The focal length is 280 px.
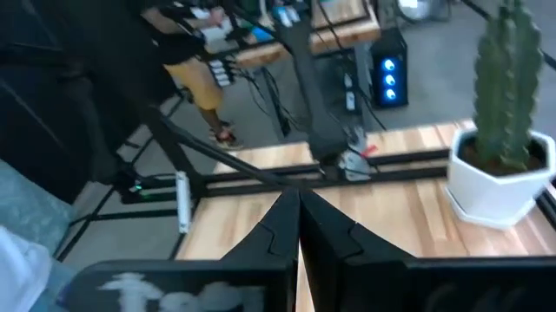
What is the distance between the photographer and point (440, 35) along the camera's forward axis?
286.4cm

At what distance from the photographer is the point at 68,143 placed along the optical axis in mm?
2428

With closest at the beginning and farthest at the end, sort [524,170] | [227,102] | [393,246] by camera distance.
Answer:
[393,246]
[524,170]
[227,102]

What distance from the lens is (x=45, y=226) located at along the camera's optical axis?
2.096 m

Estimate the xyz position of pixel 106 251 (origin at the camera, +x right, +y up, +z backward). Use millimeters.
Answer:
(-1192, -673, -1954)

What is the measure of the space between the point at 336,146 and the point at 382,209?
0.165m

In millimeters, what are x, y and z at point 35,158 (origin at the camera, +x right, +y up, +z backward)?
(-1883, -21, -2173)

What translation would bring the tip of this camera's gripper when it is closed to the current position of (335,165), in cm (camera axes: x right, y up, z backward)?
(12.4, -0.3, -54.0)

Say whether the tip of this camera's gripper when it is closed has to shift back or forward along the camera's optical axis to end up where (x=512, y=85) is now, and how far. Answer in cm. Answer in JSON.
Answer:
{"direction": "forward", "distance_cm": 24.4}

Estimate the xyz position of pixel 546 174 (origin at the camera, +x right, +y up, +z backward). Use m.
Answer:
(0.382, -0.027, -0.396)

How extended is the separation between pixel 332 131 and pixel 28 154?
2539 millimetres

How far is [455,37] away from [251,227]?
10.079 ft

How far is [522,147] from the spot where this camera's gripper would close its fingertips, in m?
0.466

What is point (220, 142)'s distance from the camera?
2.471 meters

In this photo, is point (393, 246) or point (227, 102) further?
point (227, 102)

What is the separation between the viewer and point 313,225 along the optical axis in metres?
0.082

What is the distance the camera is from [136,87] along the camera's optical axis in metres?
0.567

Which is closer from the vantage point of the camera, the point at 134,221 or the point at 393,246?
the point at 393,246

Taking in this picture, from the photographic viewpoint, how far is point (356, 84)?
1.767 metres

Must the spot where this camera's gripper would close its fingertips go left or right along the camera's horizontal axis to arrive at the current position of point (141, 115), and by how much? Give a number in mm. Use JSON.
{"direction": "left", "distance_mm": 301}

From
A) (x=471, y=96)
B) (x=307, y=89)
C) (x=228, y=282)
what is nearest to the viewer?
(x=228, y=282)

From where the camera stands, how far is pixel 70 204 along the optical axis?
94.60 inches

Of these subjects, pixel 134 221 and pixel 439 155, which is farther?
pixel 134 221

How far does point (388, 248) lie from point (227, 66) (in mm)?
1768

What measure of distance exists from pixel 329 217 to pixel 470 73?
2.758 metres

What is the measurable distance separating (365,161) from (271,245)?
637mm

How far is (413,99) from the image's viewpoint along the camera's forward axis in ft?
7.285
